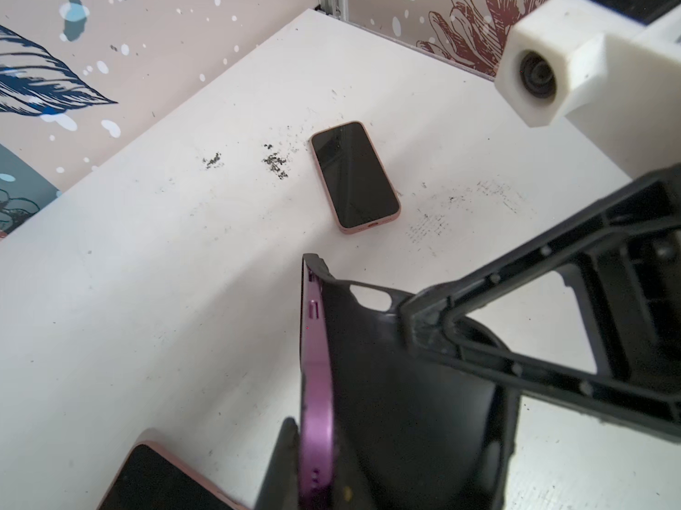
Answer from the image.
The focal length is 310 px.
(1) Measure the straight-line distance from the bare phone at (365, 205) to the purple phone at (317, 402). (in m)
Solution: approximately 0.30 metres
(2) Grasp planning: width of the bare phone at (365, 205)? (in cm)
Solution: approximately 7 centimetres
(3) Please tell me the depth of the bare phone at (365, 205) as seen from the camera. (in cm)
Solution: approximately 35 centimetres
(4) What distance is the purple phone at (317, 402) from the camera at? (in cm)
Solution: approximately 7 centimetres
